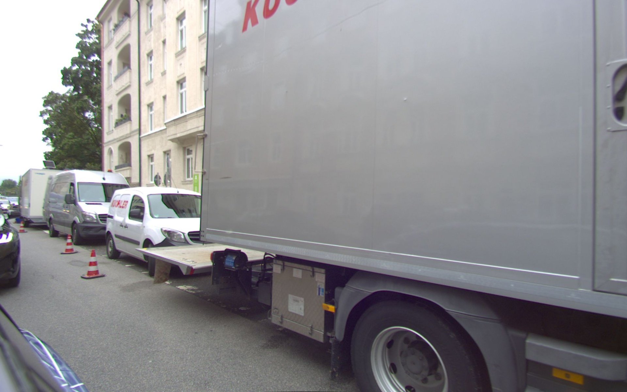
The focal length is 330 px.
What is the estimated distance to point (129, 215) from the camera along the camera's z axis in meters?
6.51

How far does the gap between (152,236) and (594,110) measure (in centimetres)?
639

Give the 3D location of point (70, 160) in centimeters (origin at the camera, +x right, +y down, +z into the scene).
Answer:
(-2842, -394, 3880)

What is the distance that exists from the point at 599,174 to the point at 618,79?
38cm

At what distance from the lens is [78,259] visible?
8.16m

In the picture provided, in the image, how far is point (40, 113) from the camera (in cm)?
3937

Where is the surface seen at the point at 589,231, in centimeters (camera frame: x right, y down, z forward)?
(120, 15, 139)

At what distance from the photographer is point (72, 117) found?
4056 cm

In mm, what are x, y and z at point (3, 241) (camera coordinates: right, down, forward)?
(-4898, 734, 5234)

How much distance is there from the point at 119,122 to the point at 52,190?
50.8ft

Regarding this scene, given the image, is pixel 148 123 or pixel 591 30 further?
pixel 148 123

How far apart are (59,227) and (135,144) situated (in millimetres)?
14785

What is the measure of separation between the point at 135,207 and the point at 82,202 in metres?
4.87

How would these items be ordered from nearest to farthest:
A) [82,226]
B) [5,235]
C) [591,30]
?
[591,30], [5,235], [82,226]

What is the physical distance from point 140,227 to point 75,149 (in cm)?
4195

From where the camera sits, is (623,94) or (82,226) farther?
(82,226)

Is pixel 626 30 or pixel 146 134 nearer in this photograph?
pixel 626 30

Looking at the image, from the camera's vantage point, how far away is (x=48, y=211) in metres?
13.2

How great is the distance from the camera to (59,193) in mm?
12638

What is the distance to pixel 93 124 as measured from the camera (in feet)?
148

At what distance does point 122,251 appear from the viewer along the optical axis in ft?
24.6

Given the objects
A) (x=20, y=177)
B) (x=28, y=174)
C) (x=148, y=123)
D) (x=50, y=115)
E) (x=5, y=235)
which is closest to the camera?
(x=5, y=235)

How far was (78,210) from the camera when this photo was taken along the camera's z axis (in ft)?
34.1
